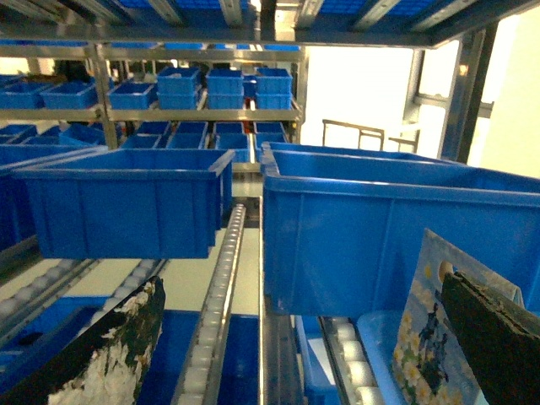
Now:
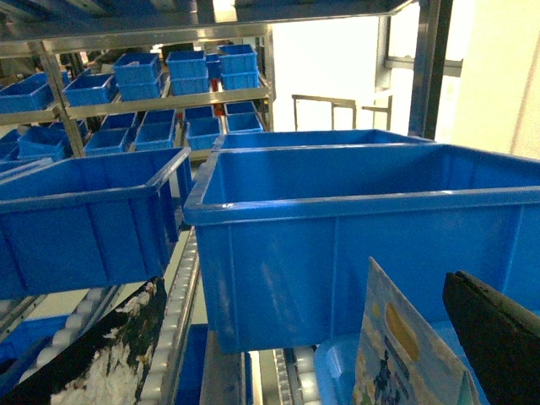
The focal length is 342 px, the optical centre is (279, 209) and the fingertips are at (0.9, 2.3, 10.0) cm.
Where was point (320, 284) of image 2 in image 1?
[369, 261]
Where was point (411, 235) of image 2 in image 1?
[454, 225]
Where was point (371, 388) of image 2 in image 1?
[416, 342]
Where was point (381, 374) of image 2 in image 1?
[428, 325]
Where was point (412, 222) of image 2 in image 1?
[455, 213]
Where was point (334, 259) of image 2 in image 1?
[385, 237]
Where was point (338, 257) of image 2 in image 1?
[389, 236]
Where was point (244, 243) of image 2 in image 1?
[311, 212]
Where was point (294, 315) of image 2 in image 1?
[342, 287]
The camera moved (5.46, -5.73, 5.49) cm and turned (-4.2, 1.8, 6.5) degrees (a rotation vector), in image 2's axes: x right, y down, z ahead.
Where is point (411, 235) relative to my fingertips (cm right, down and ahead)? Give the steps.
In image 1: (454, 225)
Lens distortion: small
Corrected for the turn = (454, 225) rotated by (4.2, -1.8, -6.5) degrees = (440, 181)
Shift in y = 181 - 235 = -54 px
Pixels from centre = 181 - 209 = -28 px
Depth = (focal length × move down - pixels from centre × move ahead) / shift = (342 × (-5.73) - (-28) × 5.49) / (-54) = (-1959.66 - (-153.72)) / (-54) = -1805.94 / (-54) = 33.4 cm
Right of the camera = (x - centre x) × depth / focal length = (411 - 279) × 33.4 / 342 = 12.9 cm
Down from the camera = (y - centre y) × depth / focal length = (235 - 209) × 33.4 / 342 = 2.5 cm
From the fingertips = (right, down, depth) - fingertips = (12.9, 2.5, 33.4) - (0.9, 2.3, 10.0) = (12.0, 0.2, 23.4) cm
Between the fingers? no
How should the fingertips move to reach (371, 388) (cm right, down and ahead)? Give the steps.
In image 1: (416, 342)
Lens distortion: small
Corrected for the turn = (416, 342) rotated by (4.2, -1.8, -6.5) degrees = (413, 297)
Shift in y = 297 - 388 = -91 px
Pixels from centre = 297 - 209 = 88 px
Depth = (focal length × move down - pixels from centre × move ahead) / shift = (342 × (-5.73) - 88 × 5.49) / (-91) = (-1959.66 - 483.12) / (-91) = -2442.78 / (-91) = 26.8 cm
Right of the camera ≈ 7.3 cm
Down from the camera ≈ 14.2 cm
From the fingertips = (right, down, depth) - fingertips = (7.3, 14.2, 26.8) - (0.9, 2.3, 10.0) = (6.4, 11.9, 16.8) cm
Between the fingers? no
